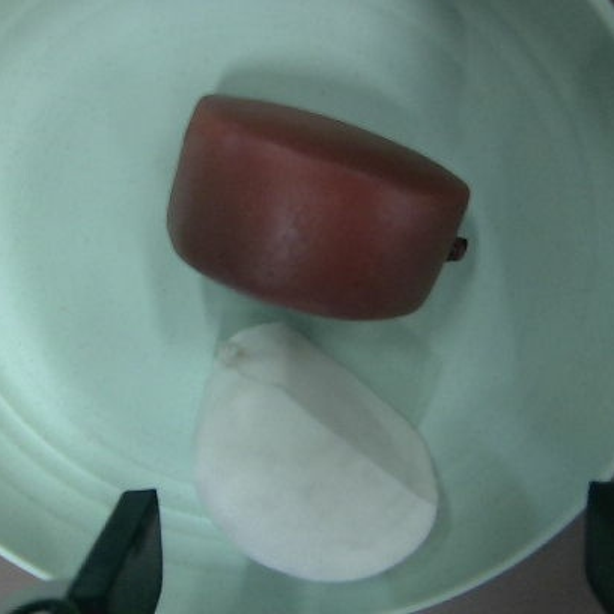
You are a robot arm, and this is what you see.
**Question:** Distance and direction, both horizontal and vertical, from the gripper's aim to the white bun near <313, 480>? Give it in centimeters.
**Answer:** left by 1.3, up by 0.4

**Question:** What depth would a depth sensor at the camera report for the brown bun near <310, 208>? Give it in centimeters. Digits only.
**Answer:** 12.9

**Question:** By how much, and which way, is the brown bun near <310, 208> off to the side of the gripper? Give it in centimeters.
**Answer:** left by 1.3

